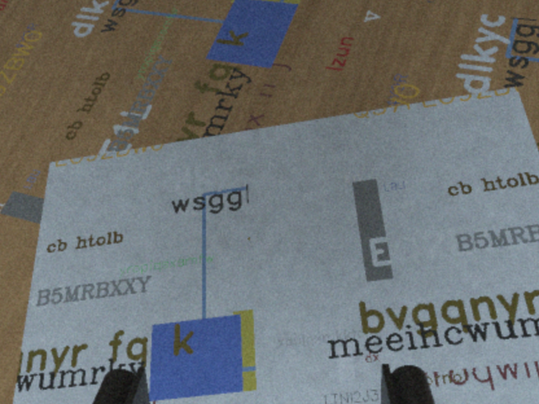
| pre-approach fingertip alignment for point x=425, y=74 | Right by 64 mm, up by 49 mm. |
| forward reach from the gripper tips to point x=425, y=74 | 154 mm. |
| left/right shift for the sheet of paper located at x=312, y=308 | Right by 14 mm. |
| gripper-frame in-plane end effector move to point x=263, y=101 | Left by 7 mm, up by 36 mm. |
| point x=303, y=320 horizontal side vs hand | Right. |
